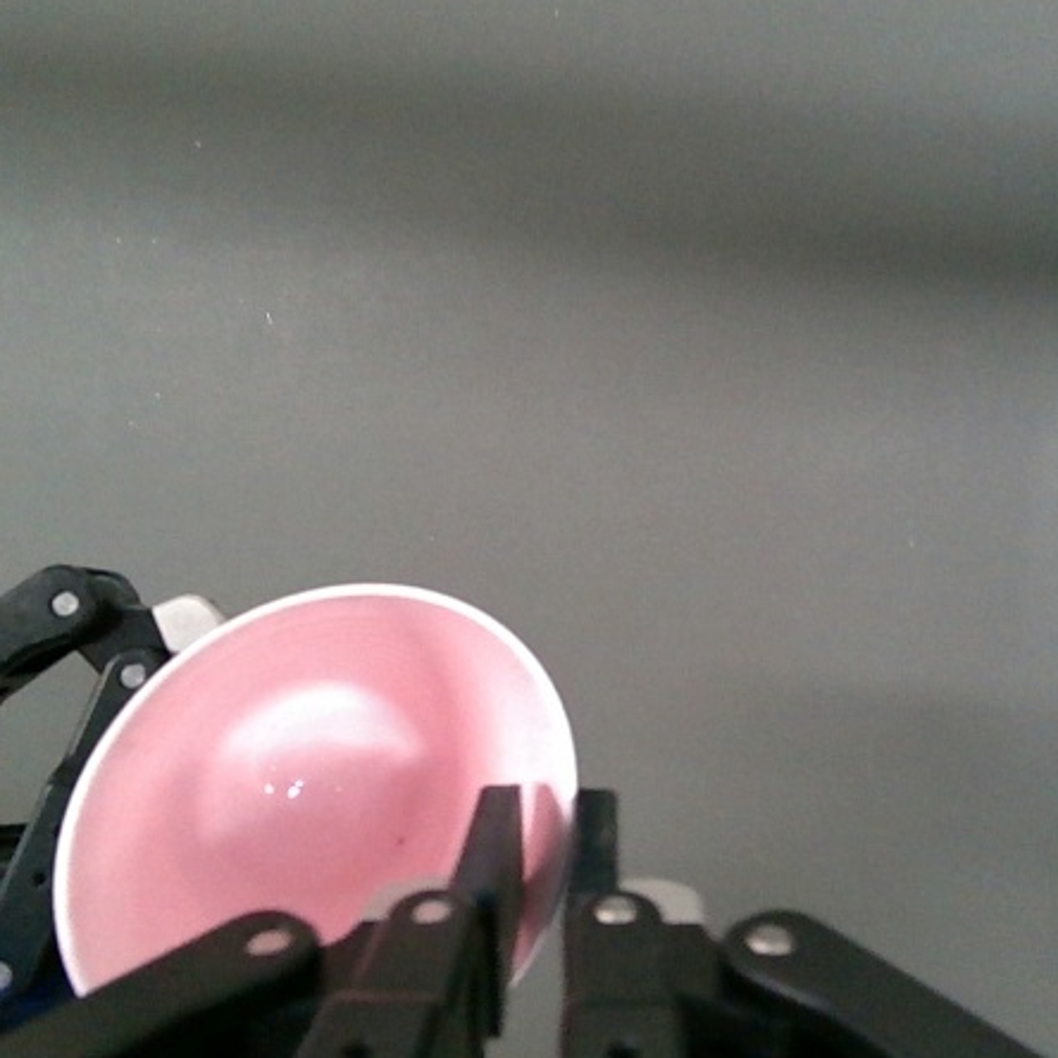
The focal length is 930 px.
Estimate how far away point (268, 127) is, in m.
0.530
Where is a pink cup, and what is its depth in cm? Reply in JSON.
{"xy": [303, 761], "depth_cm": 18.1}
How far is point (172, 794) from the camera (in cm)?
16.7
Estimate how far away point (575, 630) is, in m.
0.538
